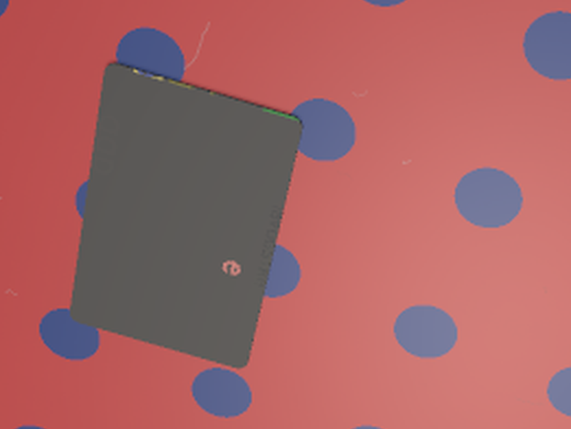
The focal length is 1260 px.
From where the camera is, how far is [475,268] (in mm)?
345

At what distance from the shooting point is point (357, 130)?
333 millimetres

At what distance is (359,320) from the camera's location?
36.3 centimetres

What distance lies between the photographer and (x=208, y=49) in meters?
0.332

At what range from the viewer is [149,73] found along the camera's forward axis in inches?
13.35
